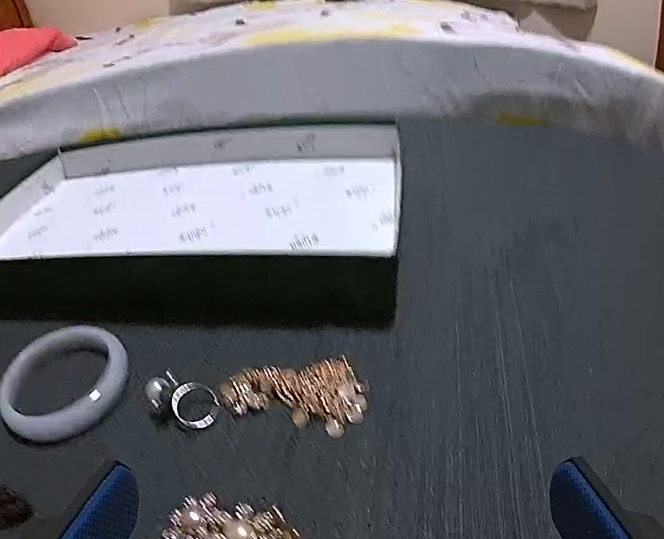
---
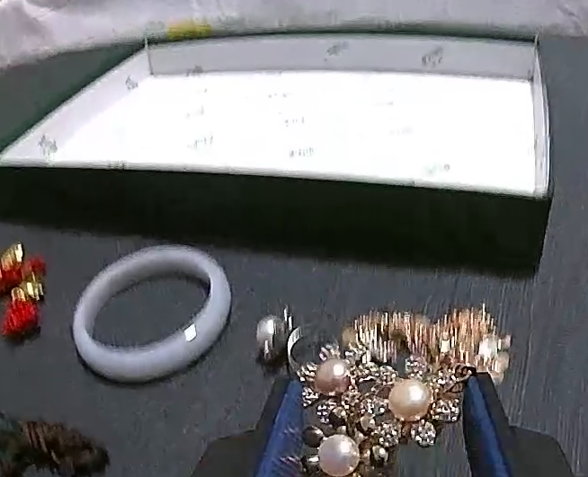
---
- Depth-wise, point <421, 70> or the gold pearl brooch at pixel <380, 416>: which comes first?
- the gold pearl brooch at pixel <380, 416>
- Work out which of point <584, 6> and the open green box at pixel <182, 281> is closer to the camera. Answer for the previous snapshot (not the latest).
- the open green box at pixel <182, 281>
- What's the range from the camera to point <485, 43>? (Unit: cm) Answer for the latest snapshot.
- approx. 35.9 cm
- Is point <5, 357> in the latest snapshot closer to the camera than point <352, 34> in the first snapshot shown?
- yes
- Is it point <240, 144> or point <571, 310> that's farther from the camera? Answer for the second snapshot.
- point <240, 144>
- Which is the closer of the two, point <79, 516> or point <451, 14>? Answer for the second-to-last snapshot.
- point <79, 516>
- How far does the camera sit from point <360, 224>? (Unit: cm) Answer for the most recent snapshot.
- approx. 23.2 cm
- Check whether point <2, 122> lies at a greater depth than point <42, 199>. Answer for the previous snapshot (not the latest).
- yes
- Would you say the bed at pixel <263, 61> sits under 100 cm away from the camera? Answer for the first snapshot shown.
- yes
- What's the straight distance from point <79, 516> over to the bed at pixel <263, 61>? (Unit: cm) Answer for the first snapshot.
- approx. 61.8 cm
